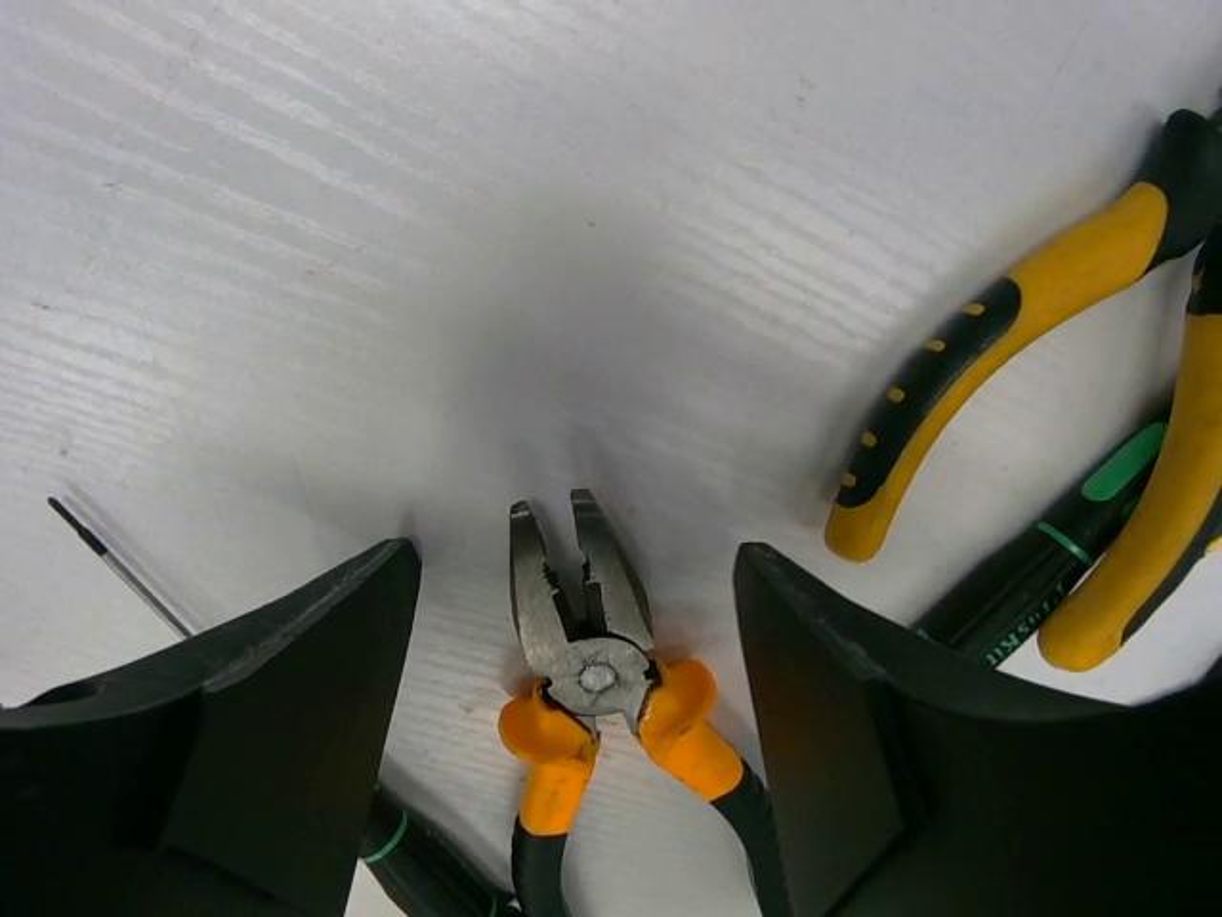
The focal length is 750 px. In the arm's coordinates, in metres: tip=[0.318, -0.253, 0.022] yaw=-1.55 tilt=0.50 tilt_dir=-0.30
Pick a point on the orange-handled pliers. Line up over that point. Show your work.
Orange-handled pliers: at (592, 660)
Going straight down, the gripper lands at: (575, 555)
Error right in the image ≈ 0.003 m
Error up in the image ≈ -0.020 m
Image right, in the arm's axes = (cos(yaw), sin(yaw)) = (cos(-1.55), sin(-1.55)) = (0.021, -1.000)
Image up, in the arm's axes = (-sin(yaw), cos(yaw)) = (1.000, 0.021)
Move = error right × image right + error up × image up = 0.003 × (0.021, -1.000) + (-0.020) × (1.000, 0.021) = (-0.020, -0.003) m
New position = tip + move = (0.318, -0.253) + (-0.020, -0.003) = (0.298, -0.256) m
Distance to move = √((-0.020)² + (-0.003)²) = 0.02022 m
Already lined up (within 0.02 m)? 0.02022 ≥ 0.02, so no
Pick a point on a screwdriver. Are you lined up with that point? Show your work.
Screwdriver: at (422, 870)
Going straight down, the gripper lands at: (575, 555)
Error right in the image ≈ -0.037 m
Error up in the image ≈ -0.076 m
Image right, in the arm's axes = (cos(yaw), sin(yaw)) = (cos(-1.55), sin(-1.55)) = (0.021, -1.000)
Image up, in the arm's axes = (-sin(yaw), cos(yaw)) = (1.000, 0.021)
Move = error right × image right + error up × image up = -0.037 × (0.021, -1.000) + (-0.076) × (1.000, 0.021) = (-0.077, 0.035) m
New position = tip + move = (0.318, -0.253) + (-0.077, 0.035) = (0.241, -0.218) m
Distance to move = √((-0.077)² + 0.035²) = 0.085 m
Lined up (within 0.02 m)? 0.085 ≥ 0.02, so no
